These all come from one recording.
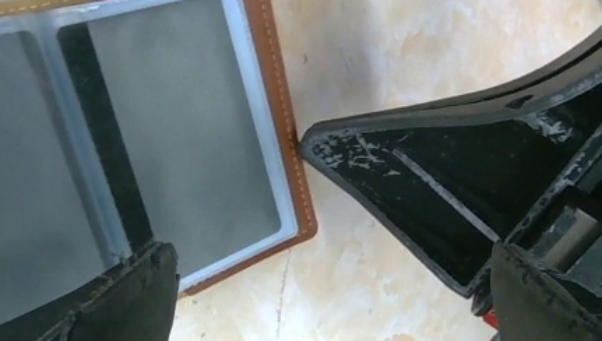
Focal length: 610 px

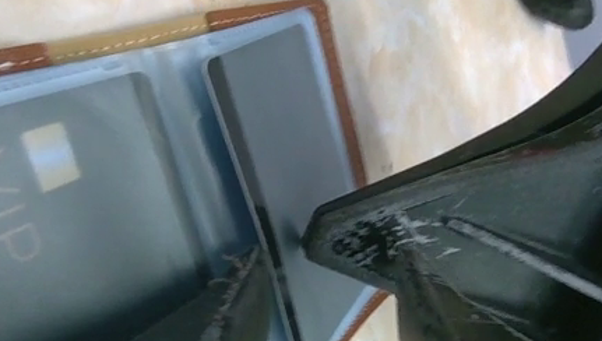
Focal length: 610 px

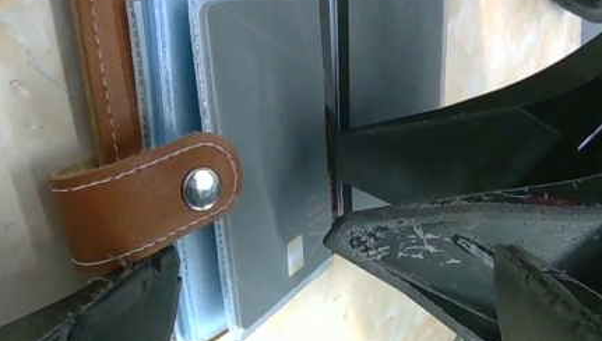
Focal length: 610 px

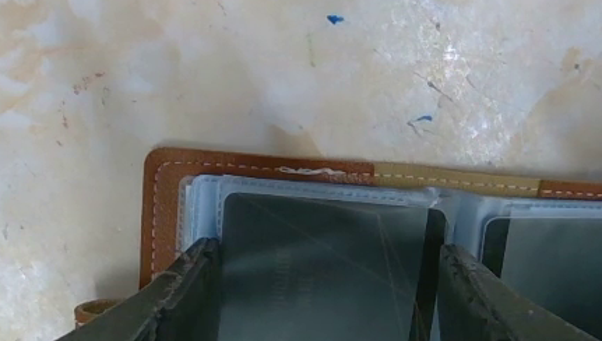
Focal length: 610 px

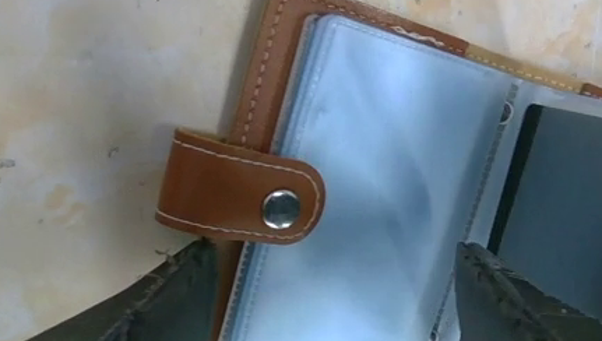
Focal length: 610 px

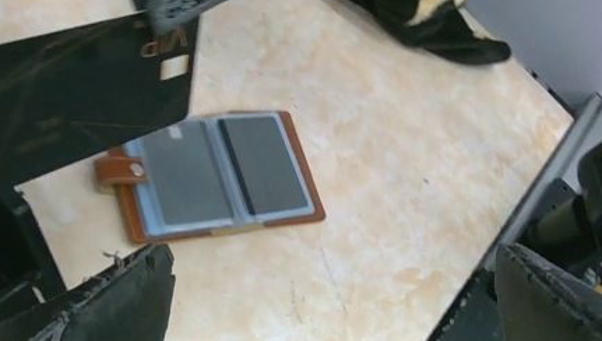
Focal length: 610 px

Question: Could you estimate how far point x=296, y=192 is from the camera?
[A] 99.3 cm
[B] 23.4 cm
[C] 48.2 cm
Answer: C

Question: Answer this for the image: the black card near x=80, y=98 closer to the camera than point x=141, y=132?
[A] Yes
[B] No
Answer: A

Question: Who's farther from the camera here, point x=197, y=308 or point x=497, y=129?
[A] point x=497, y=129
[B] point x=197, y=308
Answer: A

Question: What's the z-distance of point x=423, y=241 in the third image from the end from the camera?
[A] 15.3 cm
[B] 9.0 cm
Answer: A

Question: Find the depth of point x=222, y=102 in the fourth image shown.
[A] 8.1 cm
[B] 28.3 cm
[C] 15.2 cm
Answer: C

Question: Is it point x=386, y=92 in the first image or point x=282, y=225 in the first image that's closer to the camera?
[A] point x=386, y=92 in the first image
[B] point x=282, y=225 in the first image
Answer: B

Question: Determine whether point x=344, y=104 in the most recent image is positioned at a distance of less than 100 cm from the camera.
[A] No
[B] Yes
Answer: B

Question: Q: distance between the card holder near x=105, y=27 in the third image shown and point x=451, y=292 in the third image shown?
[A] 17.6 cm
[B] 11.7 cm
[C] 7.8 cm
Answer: B

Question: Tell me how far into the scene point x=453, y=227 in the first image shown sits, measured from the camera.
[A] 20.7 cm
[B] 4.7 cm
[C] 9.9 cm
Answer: A

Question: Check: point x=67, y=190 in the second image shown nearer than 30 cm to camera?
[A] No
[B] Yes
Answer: B

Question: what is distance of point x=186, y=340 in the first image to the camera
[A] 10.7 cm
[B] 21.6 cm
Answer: B

